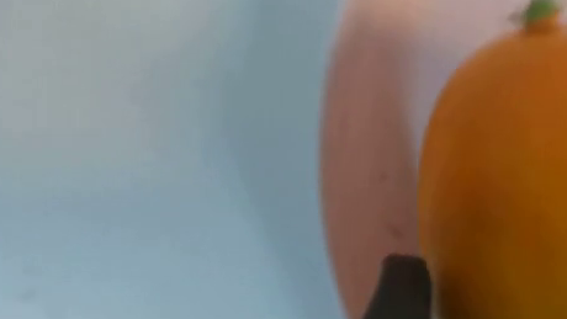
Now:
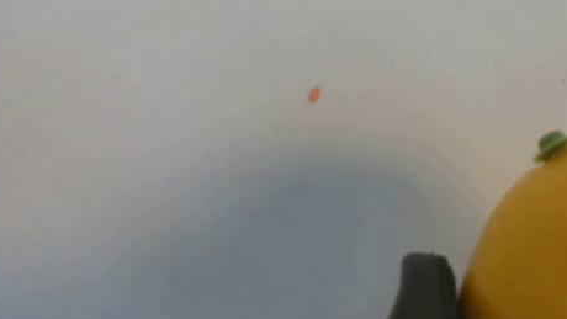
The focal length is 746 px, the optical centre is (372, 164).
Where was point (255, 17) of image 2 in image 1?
out of view
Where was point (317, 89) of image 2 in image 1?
out of view
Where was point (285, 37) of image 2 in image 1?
out of view
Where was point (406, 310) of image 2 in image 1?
on the gripper
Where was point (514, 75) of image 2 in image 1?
out of view
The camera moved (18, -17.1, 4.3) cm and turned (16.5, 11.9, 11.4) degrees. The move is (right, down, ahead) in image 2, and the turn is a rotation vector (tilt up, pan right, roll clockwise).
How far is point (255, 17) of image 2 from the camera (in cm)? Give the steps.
Match in image 1: out of view, so can't triangulate
Depth by eye ≈ 16.2 cm
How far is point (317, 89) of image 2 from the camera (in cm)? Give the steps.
Match in image 1: out of view, so can't triangulate
Depth by eye ≈ 16.2 cm
